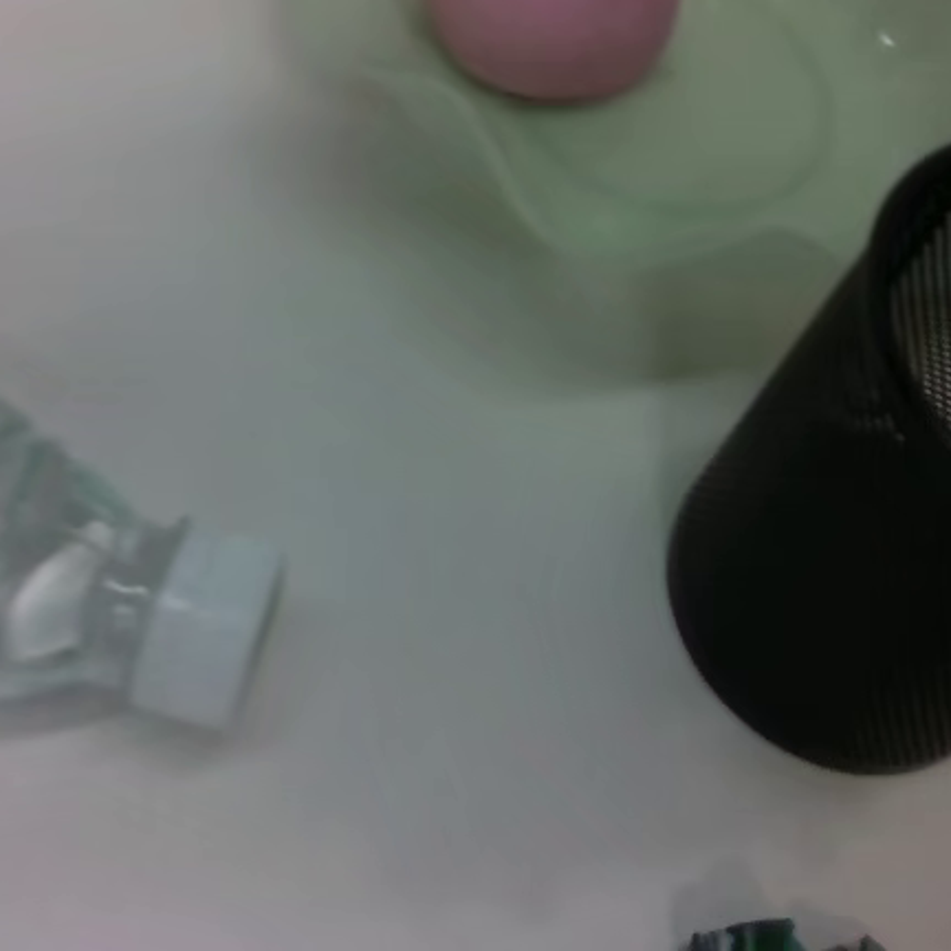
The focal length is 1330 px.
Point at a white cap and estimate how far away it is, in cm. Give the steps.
Position in the image: (190, 674)
Edge pixels: (176, 719), (236, 537)
Span in the image = sqrt((236 - 176)^2 + (719 - 537)^2) = 192 px
Real span ≈ 3.2 cm
Depth = focal length * real span / span in the image = 1330 * 3.2 / 192 = 22.2 cm
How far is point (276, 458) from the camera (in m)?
0.28
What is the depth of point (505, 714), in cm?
26.2
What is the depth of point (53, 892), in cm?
22.9
